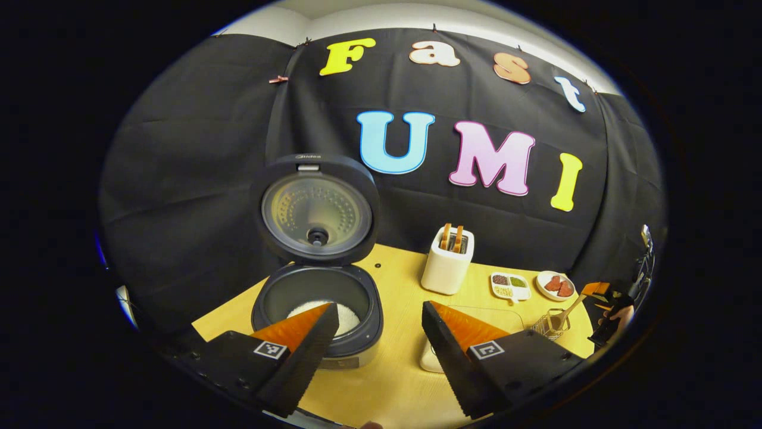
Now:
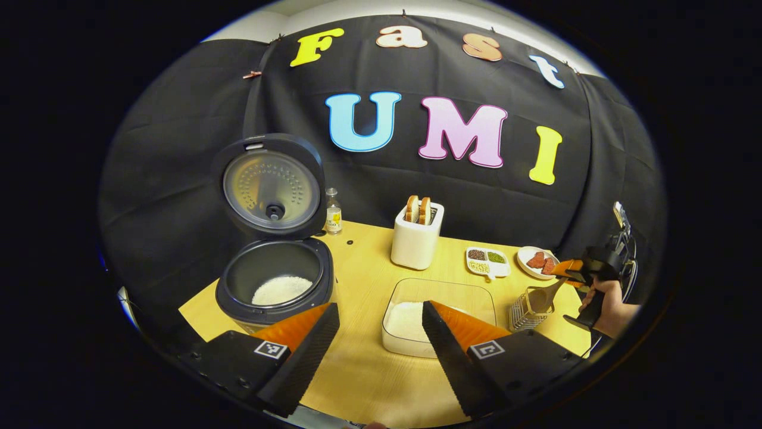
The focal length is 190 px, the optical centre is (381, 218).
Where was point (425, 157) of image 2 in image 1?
[456, 183]
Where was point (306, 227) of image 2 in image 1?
[349, 255]
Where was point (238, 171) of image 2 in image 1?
[282, 191]
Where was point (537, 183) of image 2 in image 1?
[557, 210]
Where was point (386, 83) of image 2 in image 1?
[419, 102]
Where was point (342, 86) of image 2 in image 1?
[374, 102]
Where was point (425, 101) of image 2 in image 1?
[458, 125]
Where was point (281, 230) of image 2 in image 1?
[322, 256]
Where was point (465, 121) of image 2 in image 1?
[496, 148]
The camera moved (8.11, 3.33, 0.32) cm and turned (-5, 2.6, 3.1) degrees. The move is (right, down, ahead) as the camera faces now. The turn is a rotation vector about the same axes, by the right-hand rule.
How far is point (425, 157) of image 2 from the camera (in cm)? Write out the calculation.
Match in image 1: (456, 183)
Lens distortion: too large to triangulate
Estimated depth ~ 68.7 cm
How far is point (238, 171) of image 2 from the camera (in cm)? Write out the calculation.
Match in image 1: (282, 191)
Lens distortion: too large to triangulate
Estimated depth ~ 26.9 cm
